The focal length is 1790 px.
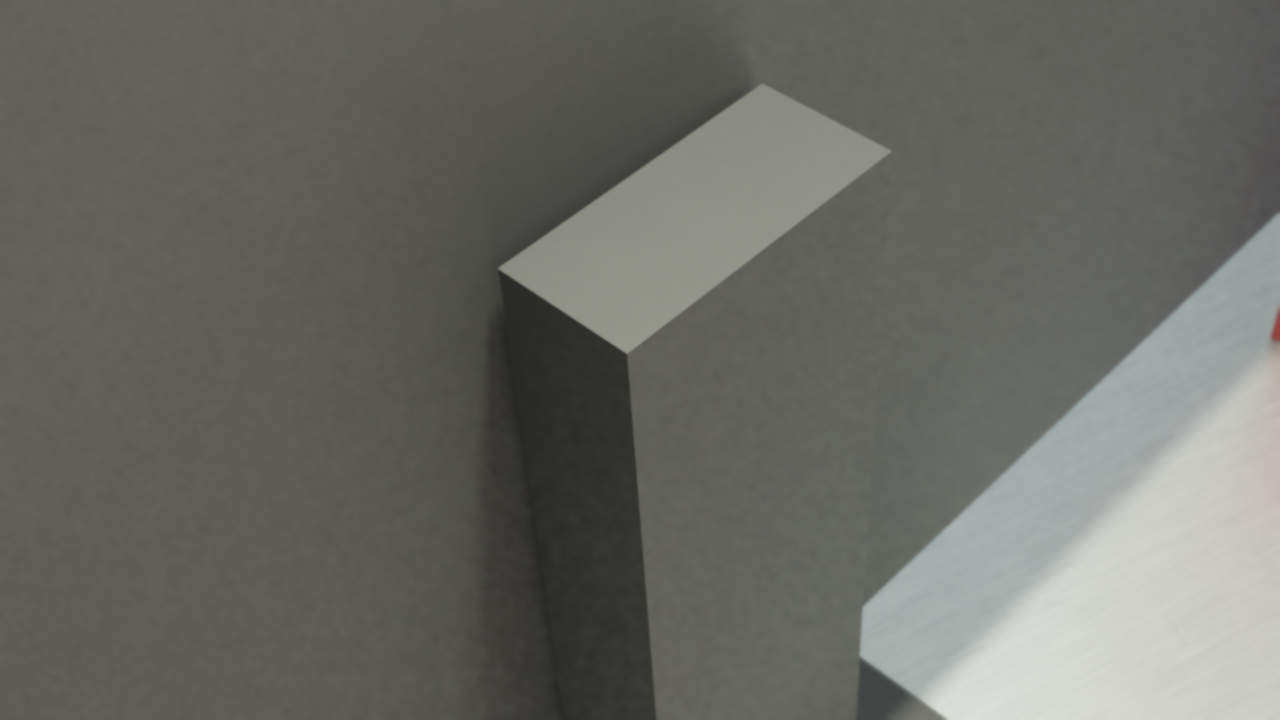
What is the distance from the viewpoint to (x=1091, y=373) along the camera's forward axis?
0.45 metres

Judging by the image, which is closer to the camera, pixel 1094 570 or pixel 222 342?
pixel 222 342

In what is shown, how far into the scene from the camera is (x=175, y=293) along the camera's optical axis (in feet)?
0.68

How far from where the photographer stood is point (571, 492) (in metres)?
0.27

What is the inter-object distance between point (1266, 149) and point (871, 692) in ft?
0.61

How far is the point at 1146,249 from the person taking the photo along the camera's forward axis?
1.430 feet

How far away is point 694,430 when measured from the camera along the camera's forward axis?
257 millimetres

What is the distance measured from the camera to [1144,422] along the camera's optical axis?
59.3 centimetres

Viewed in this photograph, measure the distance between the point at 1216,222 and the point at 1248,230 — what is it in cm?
2.8

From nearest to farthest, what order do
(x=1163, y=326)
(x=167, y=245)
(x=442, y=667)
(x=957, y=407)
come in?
(x=167, y=245), (x=442, y=667), (x=957, y=407), (x=1163, y=326)

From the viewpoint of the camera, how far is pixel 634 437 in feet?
0.81

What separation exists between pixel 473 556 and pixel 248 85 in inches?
4.06

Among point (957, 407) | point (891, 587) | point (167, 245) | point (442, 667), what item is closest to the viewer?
point (167, 245)

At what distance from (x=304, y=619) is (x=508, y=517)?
40mm

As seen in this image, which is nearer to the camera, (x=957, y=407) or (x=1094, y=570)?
(x=957, y=407)

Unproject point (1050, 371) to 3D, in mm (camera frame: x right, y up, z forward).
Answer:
(98, -3, 428)

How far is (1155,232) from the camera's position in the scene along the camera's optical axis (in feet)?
1.43

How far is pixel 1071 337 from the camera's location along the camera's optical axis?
42.7cm

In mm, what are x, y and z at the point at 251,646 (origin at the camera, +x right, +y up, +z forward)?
(-54, -40, 250)

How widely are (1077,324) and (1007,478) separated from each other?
0.529 feet

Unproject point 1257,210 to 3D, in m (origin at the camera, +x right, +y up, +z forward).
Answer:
(0.167, 0.040, 0.484)

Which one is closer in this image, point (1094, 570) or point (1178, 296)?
point (1178, 296)

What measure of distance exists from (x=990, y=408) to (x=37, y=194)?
0.27 metres
